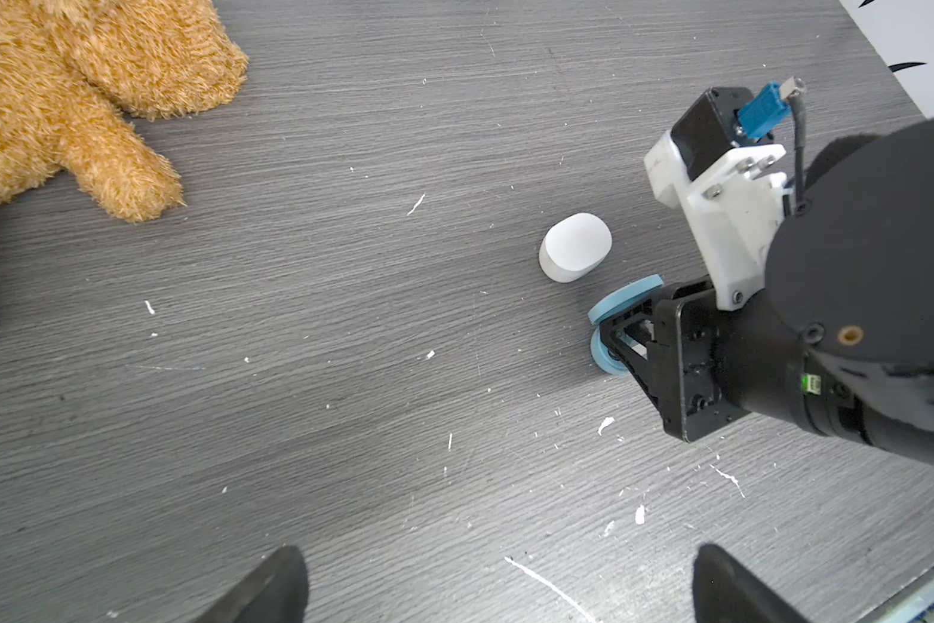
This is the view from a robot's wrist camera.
<question>Should the TCP slide left or right to align with the teddy bear seen at (28, 76)? Tell me briefly.</question>
<answer>I'm going with left.</answer>
<question>What's the forward offset of the teddy bear seen at (28, 76) from the fingertips along the tool axis? A rough figure will do. Tell me briefly.</question>
<answer>20 cm or so.</answer>
